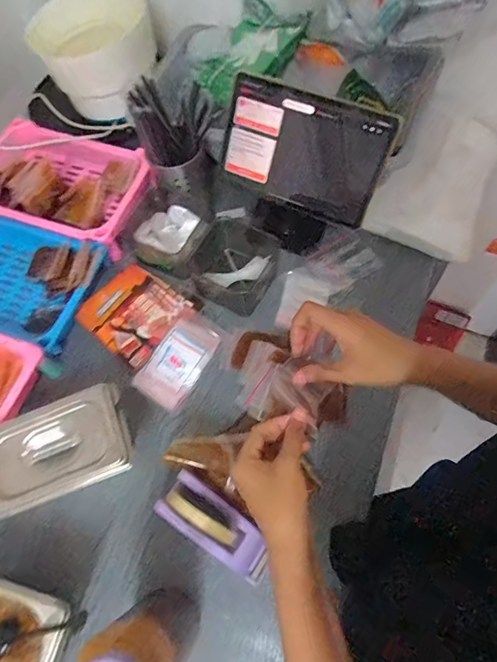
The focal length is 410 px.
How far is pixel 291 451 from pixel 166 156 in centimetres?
47.2

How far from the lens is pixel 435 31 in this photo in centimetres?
57.2

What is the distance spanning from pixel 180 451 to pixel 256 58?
663 millimetres

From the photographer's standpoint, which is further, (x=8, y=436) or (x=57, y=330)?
(x=57, y=330)

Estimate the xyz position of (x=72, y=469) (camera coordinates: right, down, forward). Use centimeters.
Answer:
(-21.2, 16.7, 49.8)

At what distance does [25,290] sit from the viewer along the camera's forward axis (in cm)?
70.2

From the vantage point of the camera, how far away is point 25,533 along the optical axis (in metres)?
0.570

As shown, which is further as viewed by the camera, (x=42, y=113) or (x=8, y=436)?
(x=42, y=113)

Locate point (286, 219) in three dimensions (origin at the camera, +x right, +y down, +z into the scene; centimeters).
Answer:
(6.4, -19.1, 70.5)

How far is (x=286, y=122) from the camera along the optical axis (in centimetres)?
61.4

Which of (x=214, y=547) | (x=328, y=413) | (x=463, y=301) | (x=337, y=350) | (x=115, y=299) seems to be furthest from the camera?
(x=463, y=301)

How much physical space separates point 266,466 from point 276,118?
50.0 cm

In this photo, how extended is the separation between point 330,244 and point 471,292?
0.796 m

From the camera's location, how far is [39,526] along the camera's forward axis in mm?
575

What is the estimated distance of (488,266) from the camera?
3.848 feet

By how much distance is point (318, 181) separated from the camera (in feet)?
2.127

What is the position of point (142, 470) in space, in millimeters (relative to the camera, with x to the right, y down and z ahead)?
(-151, 198, 588)

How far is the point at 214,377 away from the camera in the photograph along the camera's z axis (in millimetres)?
621

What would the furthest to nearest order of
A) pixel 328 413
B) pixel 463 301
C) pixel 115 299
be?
pixel 463 301, pixel 115 299, pixel 328 413

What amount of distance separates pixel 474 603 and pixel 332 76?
79.8cm

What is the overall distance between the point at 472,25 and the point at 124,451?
74.2 centimetres

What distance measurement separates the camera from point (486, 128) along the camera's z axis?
80.0 cm

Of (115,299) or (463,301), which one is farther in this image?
(463,301)
